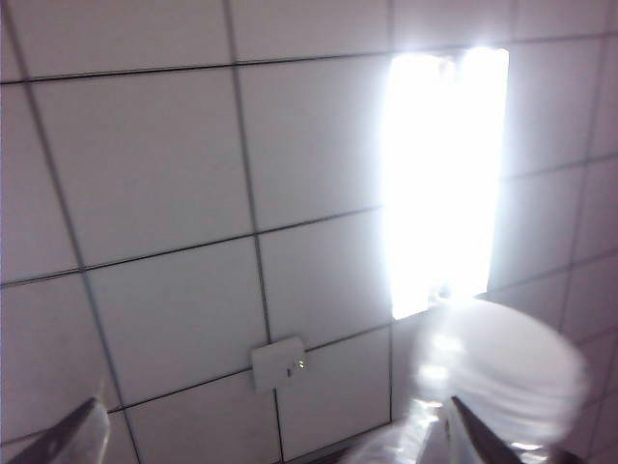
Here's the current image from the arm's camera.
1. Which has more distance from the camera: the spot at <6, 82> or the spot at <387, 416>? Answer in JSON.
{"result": "spot at <387, 416>"}
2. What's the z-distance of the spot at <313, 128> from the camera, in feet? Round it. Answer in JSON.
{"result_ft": 5}
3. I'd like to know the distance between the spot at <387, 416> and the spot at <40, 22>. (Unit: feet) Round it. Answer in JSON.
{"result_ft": 7}
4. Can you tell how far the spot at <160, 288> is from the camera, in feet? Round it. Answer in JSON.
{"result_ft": 5}
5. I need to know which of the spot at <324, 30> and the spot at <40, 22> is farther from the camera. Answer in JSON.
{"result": "spot at <324, 30>"}
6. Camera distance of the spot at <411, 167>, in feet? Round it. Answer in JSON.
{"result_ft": 6}
